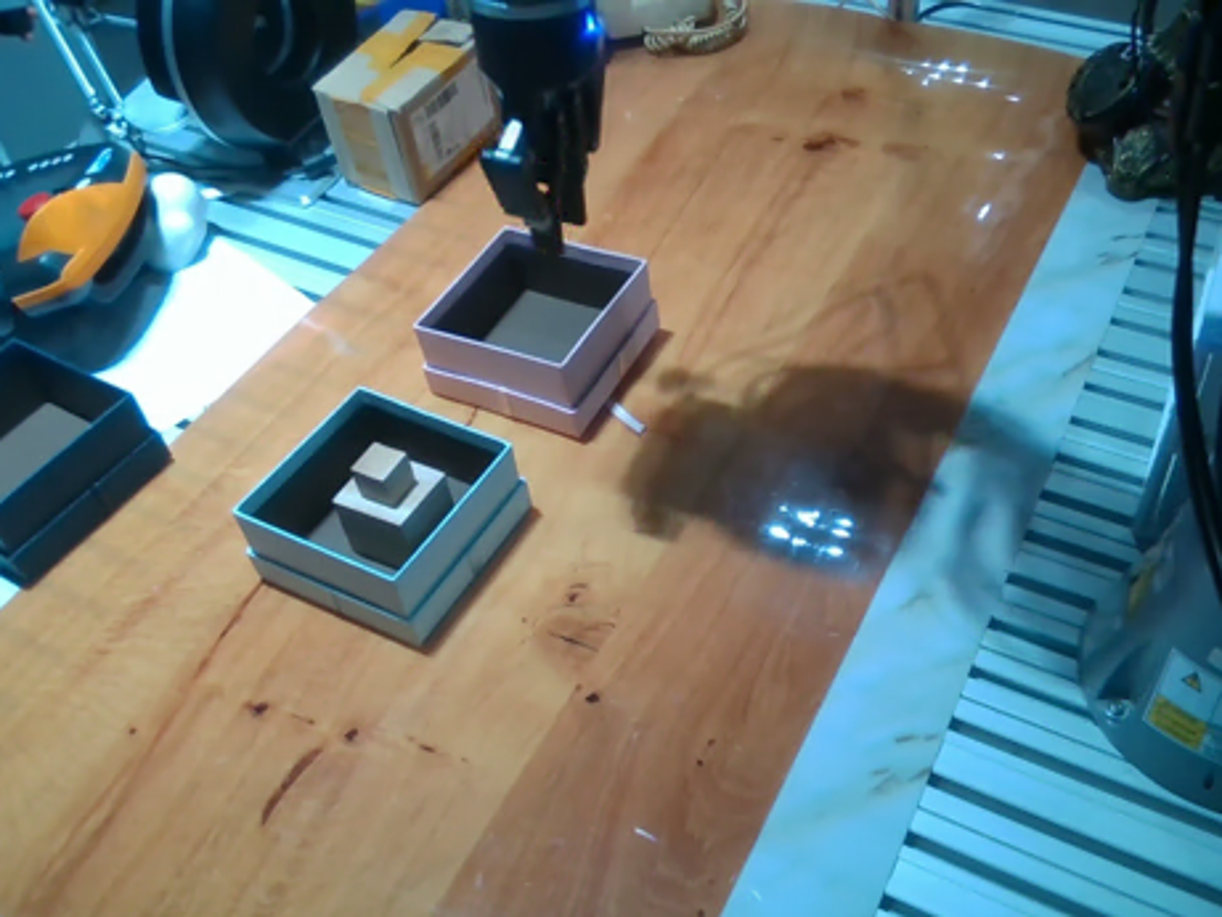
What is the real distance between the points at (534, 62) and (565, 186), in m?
0.134
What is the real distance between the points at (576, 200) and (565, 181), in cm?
1.5
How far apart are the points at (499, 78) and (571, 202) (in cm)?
13.4
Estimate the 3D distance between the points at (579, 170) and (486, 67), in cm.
11.5
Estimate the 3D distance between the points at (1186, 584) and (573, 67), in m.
0.468
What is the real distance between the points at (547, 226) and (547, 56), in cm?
12.3
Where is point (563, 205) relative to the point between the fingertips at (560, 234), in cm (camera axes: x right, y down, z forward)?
0.1, -2.2, 0.9
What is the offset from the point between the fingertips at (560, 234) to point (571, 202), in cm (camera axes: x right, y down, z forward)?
0.7, -2.3, 0.5
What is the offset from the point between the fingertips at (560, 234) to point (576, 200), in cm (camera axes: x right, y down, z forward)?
1.1, -2.4, 0.1
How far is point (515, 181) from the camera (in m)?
0.741
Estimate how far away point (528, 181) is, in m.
0.748
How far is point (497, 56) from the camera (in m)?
0.716
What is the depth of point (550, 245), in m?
0.815
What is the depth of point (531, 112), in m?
0.735
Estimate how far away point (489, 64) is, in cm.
72.5
